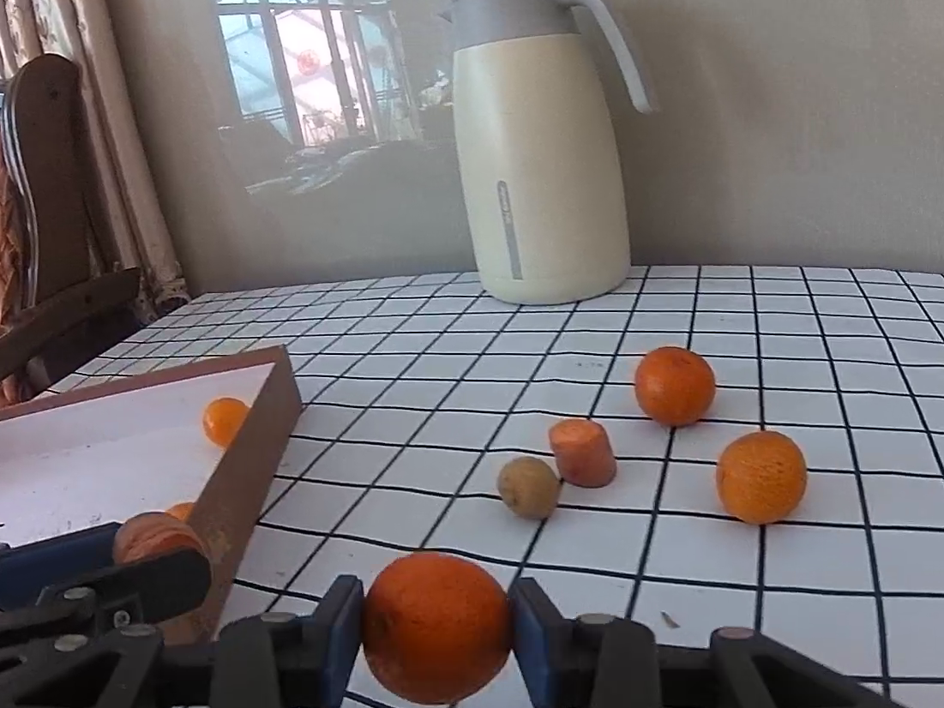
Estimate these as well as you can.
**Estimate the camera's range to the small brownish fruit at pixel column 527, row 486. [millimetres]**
266 mm

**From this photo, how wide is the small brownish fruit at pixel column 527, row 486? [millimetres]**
28 mm

